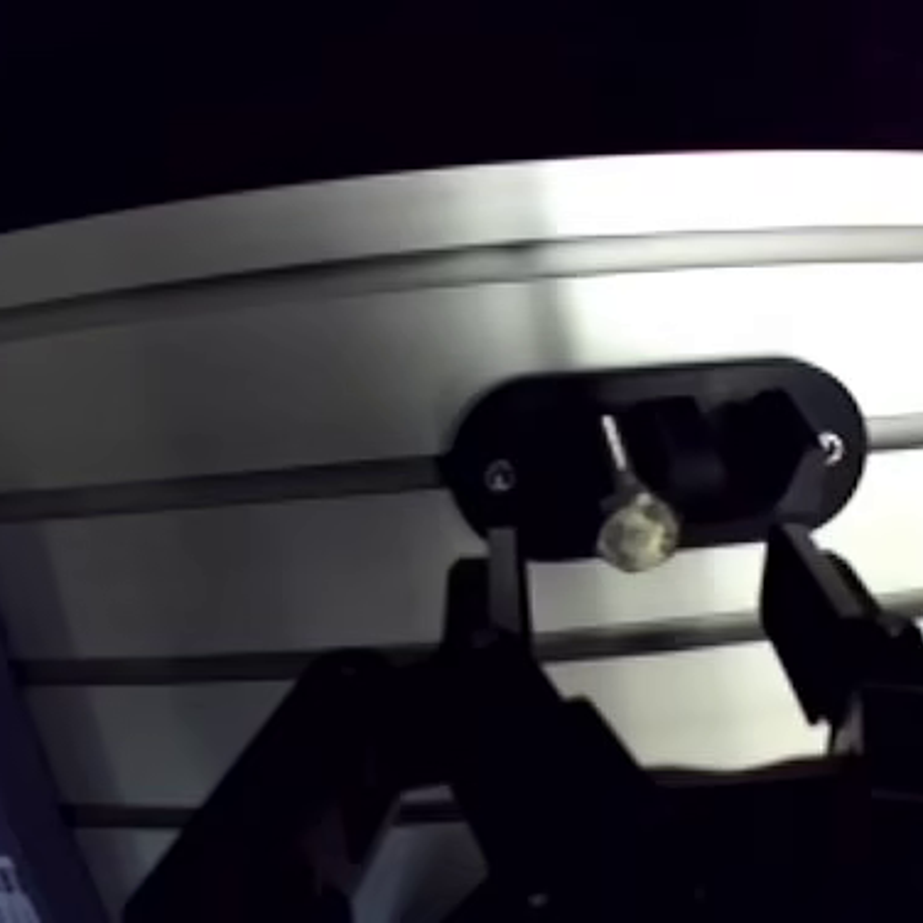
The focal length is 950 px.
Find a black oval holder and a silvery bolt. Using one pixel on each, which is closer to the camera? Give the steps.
Black oval holder: pixel (516, 467), depth: about 22.6 cm
Silvery bolt: pixel (632, 521), depth: about 18.6 cm
Comparison: 18.6 < 22.6
Answer: silvery bolt
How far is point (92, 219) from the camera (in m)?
0.220
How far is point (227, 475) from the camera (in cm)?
23.9
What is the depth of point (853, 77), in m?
0.212
